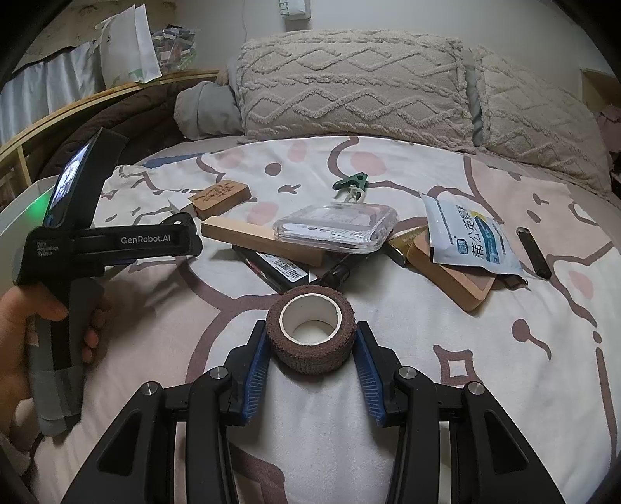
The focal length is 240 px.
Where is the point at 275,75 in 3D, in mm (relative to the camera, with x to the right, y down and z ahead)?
(-101, -517, 490)

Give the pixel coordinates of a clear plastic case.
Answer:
(337, 227)

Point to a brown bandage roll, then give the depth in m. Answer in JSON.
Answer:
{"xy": [310, 330], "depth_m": 0.119}

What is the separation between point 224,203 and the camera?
244mm

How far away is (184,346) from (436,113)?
2.253 feet

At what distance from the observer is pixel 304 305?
0.377ft

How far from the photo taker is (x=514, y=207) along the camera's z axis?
0.707 feet

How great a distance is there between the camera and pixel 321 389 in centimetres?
9.8

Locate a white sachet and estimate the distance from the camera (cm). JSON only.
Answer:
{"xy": [470, 236], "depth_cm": 13.9}

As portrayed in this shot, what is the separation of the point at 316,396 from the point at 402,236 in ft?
0.424

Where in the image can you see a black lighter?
[534,252]

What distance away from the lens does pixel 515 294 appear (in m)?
0.126

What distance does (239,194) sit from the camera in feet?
0.830

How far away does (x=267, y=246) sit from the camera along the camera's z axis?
0.163 m

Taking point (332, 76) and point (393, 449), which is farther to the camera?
point (332, 76)

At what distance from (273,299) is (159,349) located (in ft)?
0.262

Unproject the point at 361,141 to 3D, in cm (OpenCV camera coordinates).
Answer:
(6.6, -17.1, 29.1)

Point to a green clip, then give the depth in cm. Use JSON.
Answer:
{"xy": [353, 182], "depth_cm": 24.3}

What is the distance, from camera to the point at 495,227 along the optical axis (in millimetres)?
152

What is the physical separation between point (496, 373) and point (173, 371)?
17.2cm

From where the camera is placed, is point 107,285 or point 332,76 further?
point 332,76

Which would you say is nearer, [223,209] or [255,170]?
[223,209]

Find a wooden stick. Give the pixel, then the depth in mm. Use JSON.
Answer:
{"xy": [260, 240], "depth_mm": 162}
